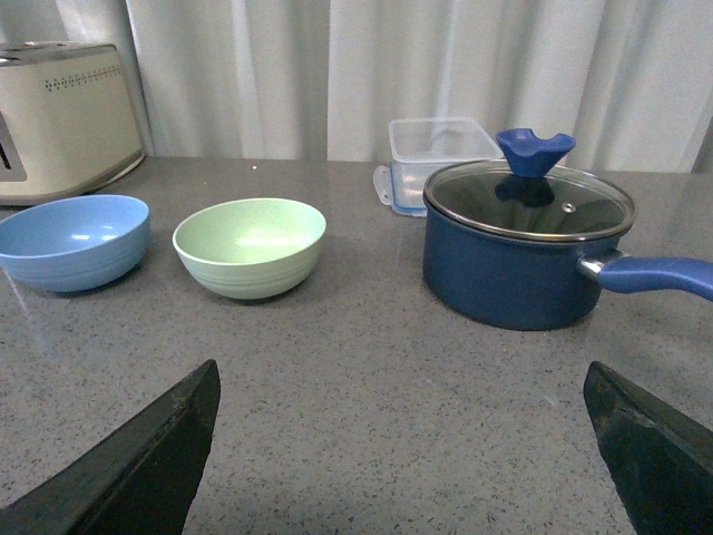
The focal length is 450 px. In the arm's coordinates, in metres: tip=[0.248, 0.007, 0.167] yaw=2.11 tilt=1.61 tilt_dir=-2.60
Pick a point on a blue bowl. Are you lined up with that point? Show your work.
Blue bowl: pixel (82, 259)
Where the gripper would land if lowered straight down: below the image
Gap right in the image ≈ -0.239 m
Gap up in the image ≈ 0.247 m
Image right, in the arm's axes = (cos(yaw), sin(yaw)) = (cos(2.11), sin(2.11)) = (-0.513, 0.858)
Image up, in the arm's axes = (-sin(yaw), cos(yaw)) = (-0.858, -0.513)
Move = gap right × image right + gap up × image up = -0.239 × (-0.513, 0.858) + 0.247 × (-0.858, -0.513) = (-0.089, -0.332) m
Target = tip + move = (0.248, 0.007) + (-0.089, -0.332) = (0.159, -0.325) m
Length of the move = √((-0.089)² + (-0.332)²) = 0.344 m
Lined up (within 0.02 m)? 0.344 ≥ 0.02, so no
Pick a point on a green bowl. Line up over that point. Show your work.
Green bowl: pixel (248, 247)
Where the gripper would land if lowered straight down: below the image
Gap right in the image ≈ -0.123 m
Gap up in the image ≈ 0.325 m
Image right, in the arm's axes = (cos(yaw), sin(yaw)) = (cos(2.11), sin(2.11)) = (-0.513, 0.858)
Image up, in the arm's axes = (-sin(yaw), cos(yaw)) = (-0.858, -0.513)
Move = gap right × image right + gap up × image up = -0.123 × (-0.513, 0.858) + 0.325 × (-0.858, -0.513) = (-0.216, -0.272) m
Target = tip + move = (0.248, 0.007) + (-0.216, -0.272) = (0.032, -0.265) m
Length of the move = √((-0.216)² + (-0.272)²) = 0.347 m
Lined up before moving (within 0.02 m)? 0.347 ≥ 0.02, so no
